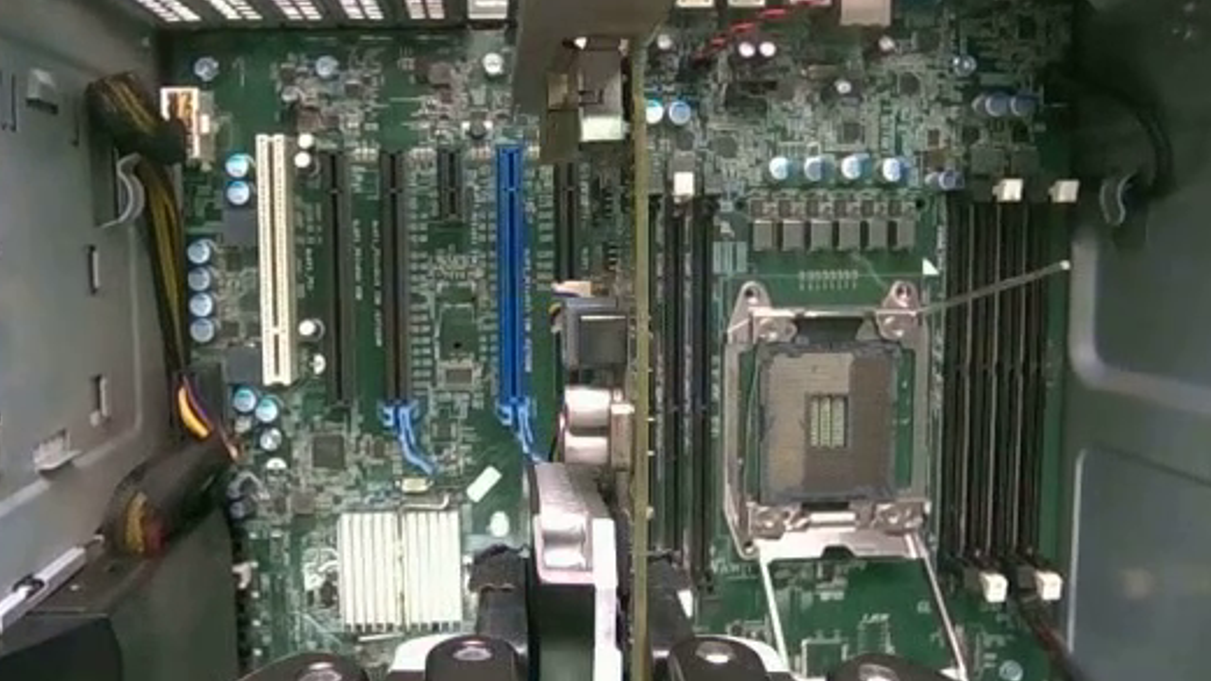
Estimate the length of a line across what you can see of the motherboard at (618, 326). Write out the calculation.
Physical size ≈ 31.6 cm
Endpoints: (195, 316), (1061, 338)
Size in pixels = √((1061 − 195)² + (338 − 316)²) = 866 px
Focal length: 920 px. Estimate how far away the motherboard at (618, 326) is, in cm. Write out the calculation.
Depth = focal length × physical size / size in pixels = 920 × 31.6 / 866 = 33.6 cm
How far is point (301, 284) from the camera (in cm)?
32.4
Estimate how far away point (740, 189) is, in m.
0.329
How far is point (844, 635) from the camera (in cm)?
34.5
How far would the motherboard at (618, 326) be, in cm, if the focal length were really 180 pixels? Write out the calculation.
Depth = focal length × physical size / size in pixels = 180 × 31.6 / 866 = 6.6 cm
